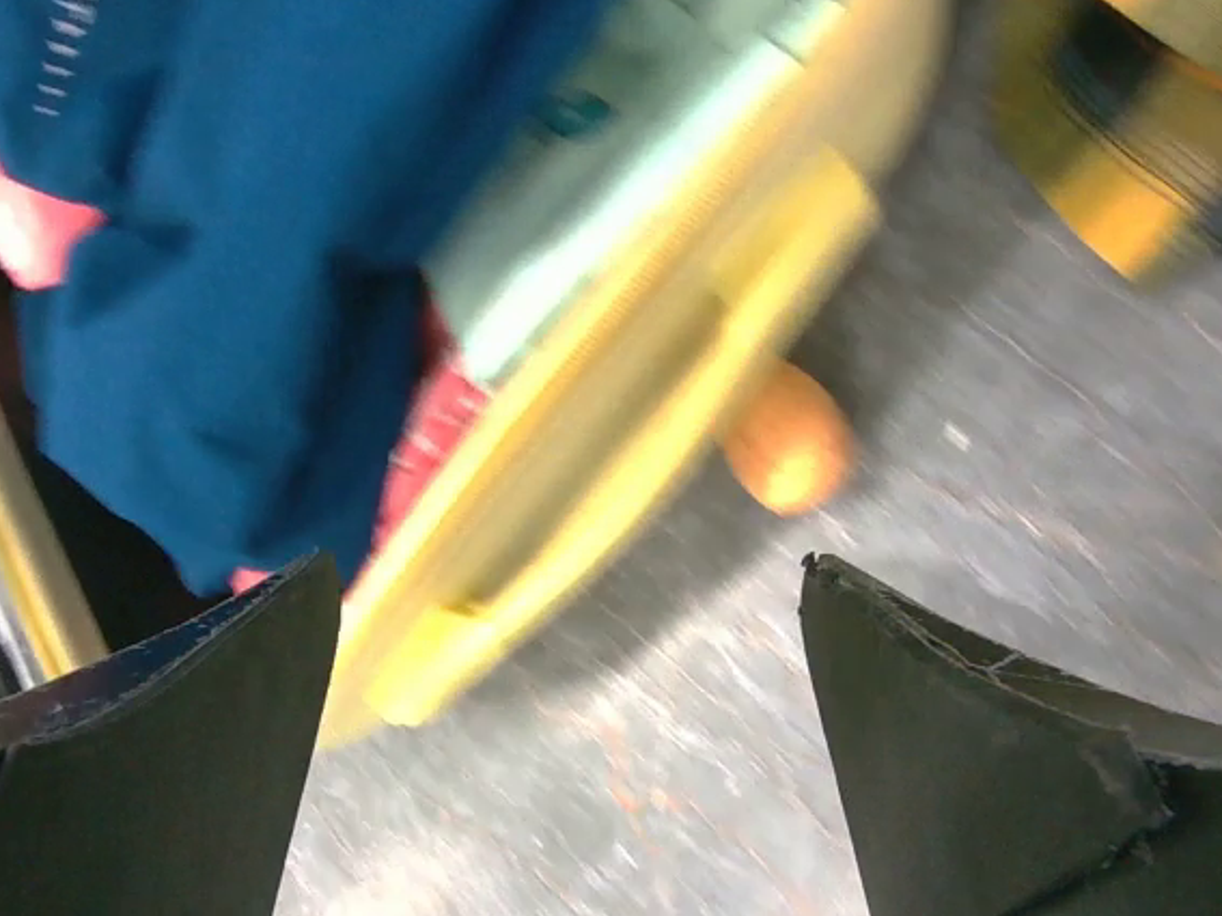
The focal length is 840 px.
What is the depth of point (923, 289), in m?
0.282
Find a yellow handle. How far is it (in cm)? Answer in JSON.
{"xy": [776, 272], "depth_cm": 22.3}
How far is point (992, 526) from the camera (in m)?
0.266
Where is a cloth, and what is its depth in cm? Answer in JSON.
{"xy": [1130, 78], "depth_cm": 25.2}
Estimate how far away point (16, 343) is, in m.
0.419
